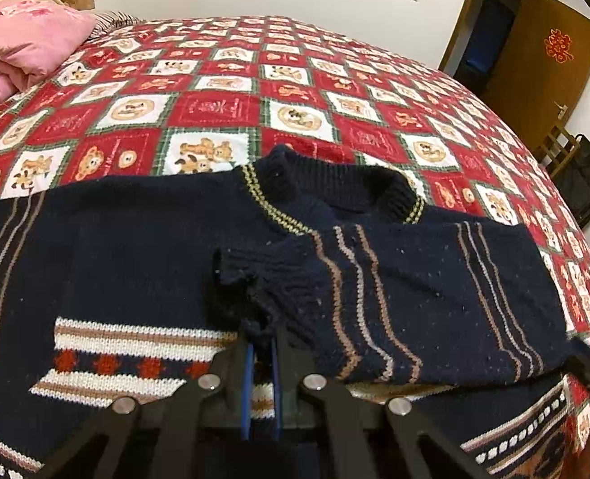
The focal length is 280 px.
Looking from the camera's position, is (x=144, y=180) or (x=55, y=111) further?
(x=55, y=111)

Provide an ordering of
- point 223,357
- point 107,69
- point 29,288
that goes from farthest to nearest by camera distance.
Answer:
point 107,69 > point 29,288 > point 223,357

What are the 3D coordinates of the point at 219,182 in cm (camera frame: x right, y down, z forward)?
(-5.5, -4.2, 19.3)

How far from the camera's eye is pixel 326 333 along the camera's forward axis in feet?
0.468

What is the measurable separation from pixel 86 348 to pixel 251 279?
0.100 m

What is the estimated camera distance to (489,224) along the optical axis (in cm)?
24.3

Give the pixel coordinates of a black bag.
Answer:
(584, 185)

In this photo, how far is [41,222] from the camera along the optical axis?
0.146 meters

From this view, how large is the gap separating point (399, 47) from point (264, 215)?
2191 mm

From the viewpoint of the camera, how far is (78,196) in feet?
0.535

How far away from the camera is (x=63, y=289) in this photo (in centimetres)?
12.0

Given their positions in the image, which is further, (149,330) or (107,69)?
(107,69)

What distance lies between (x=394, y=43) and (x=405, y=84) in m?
1.557

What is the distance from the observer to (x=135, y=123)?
0.769 feet

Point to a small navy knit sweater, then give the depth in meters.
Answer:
[143,257], 0.148 meters

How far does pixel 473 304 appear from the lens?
0.188 metres

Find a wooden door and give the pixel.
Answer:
(539, 60)

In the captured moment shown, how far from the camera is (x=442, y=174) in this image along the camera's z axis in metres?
0.316

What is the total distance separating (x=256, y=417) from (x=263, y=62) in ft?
1.732

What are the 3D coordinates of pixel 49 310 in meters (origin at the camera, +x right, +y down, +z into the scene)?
(-0.143, 0.040, 0.109)
